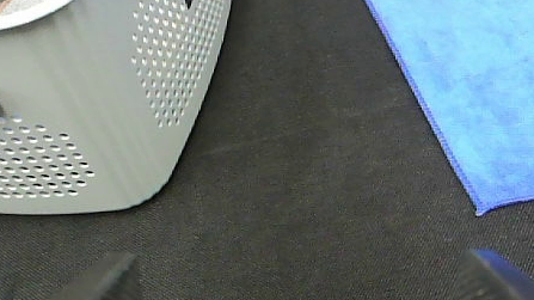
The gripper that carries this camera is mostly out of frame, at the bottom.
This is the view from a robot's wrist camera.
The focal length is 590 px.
Measured sideways from the fingers, the position of the perforated grey plastic basket at (97,117) is 120 millimeters left.
The z-distance from the camera to the perforated grey plastic basket at (97,117) is 367 millimeters.
